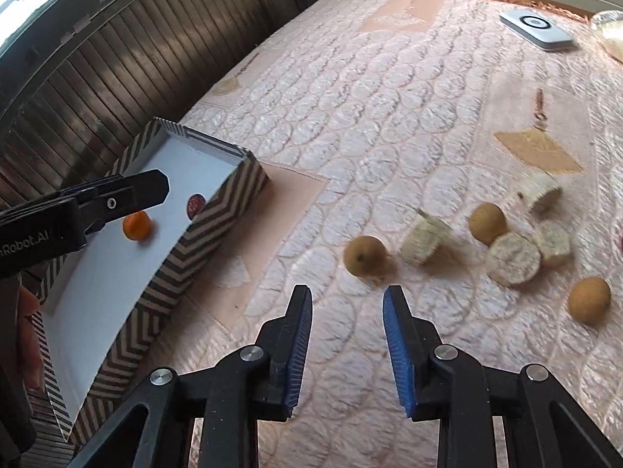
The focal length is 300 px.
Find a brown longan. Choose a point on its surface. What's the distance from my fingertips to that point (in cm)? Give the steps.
Where the fingertips would meet: at (344, 302), depth ≈ 12.9 cm
Brown longan: at (364, 255), depth ≈ 17.1 cm
Ahead = object depth - fingertip depth = 17.1 - 12.9 = 4.2 cm
Right of the fingertips ≈ 1.2 cm
Down from the fingertips ≈ -1.5 cm
Total distance = sqrt(ahead^2 + right^2 + down^2) = sqrt(4.2^2 + 1.2^2 + (-1.5)^2) = 4.6 cm
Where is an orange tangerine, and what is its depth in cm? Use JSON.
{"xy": [136, 226], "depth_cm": 24.6}
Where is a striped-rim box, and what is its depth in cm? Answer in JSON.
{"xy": [202, 236], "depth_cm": 21.1}
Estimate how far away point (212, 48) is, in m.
0.487
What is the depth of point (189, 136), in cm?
29.5
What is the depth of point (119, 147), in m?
0.396
